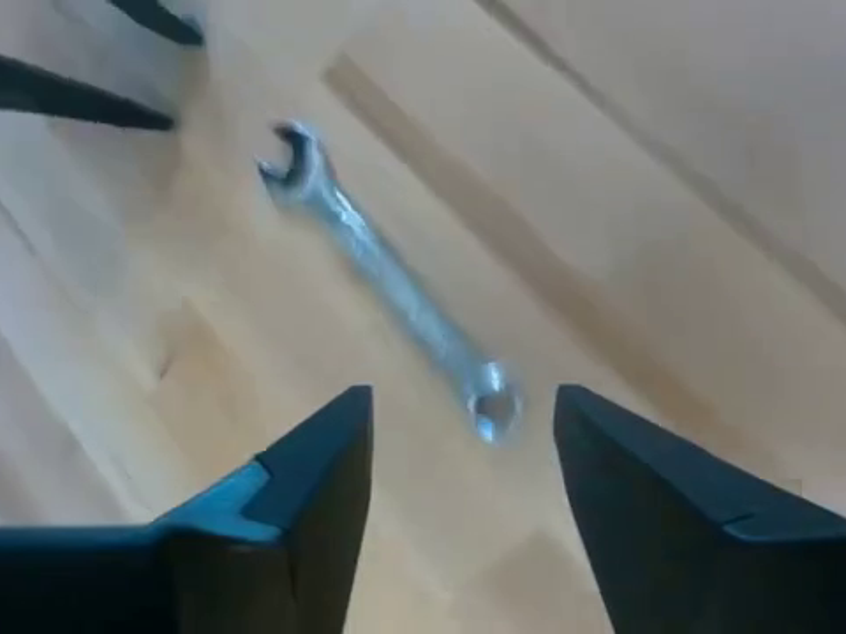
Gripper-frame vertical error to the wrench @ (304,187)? 3.0 cm up
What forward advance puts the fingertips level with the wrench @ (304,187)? 8.1 cm
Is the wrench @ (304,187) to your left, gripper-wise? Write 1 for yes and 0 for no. 1
